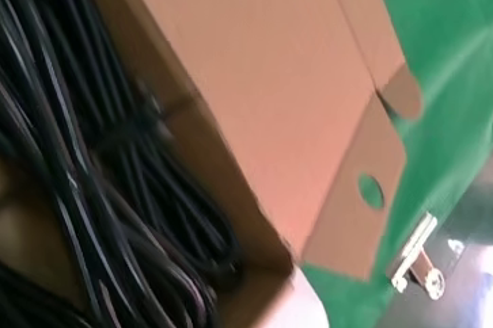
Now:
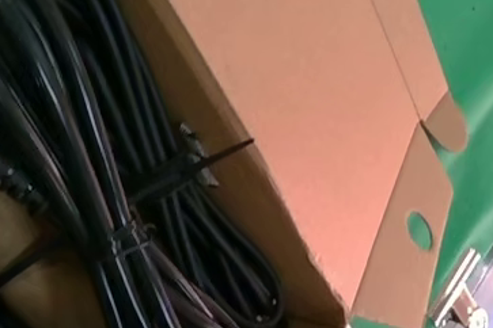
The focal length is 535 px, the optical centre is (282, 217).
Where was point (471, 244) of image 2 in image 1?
[428, 209]
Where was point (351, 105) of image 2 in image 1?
[304, 71]
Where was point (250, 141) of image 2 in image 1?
[199, 96]
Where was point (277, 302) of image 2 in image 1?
[230, 248]
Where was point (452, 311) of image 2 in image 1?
[410, 272]
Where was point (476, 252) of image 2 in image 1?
[432, 217]
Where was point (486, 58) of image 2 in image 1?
[443, 32]
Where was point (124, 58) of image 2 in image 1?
[84, 21]
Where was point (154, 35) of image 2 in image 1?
[111, 1]
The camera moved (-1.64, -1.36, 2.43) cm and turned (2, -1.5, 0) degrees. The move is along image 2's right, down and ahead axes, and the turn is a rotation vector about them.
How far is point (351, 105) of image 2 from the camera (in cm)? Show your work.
Match in image 1: (304, 71)
Lens distortion: small
Corrected for the turn = (304, 71) rotated by (-2, 1.5, 0) degrees = (318, 91)
Parallax in x = 318 - 351 = -33 px
Pixels from centre = 318 - 282 = 36 px
Depth = (focal length × move right - pixels from centre × move ahead) / parallax = (535 × (-1.64) - 36 × 2.43) / (-33) = (-877.4 - 87.48) / (-33) = -964.88 / (-33) = 29.2 cm
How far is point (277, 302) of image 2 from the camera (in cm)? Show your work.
Match in image 1: (230, 248)
Lens distortion: small
Corrected for the turn = (230, 248) rotated by (-2, 1.5, 0) degrees = (244, 267)
Parallax in y = 267 - 302 = -35 px
Pixels from centre = 267 - 217 = 50 px
Depth = (focal length × move down - pixels from centre × move ahead) / parallax = (535 × (-1.36) - 50 × 2.43) / (-35) = (-727.6 - 121.5) / (-35) = -849.1 / (-35) = 24.3 cm
